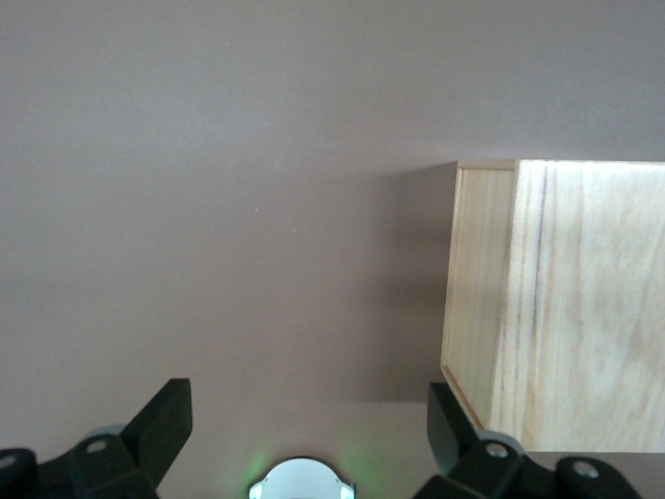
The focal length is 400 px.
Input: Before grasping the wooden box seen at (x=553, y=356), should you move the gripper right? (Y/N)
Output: Y.
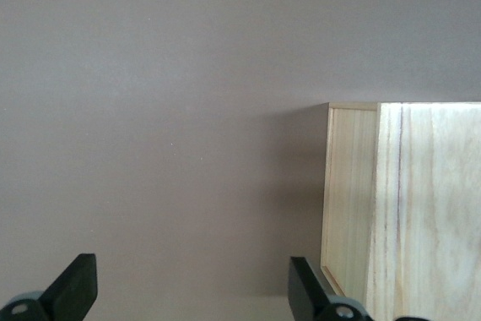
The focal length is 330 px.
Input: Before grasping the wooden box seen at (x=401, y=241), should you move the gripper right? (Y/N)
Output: Y.
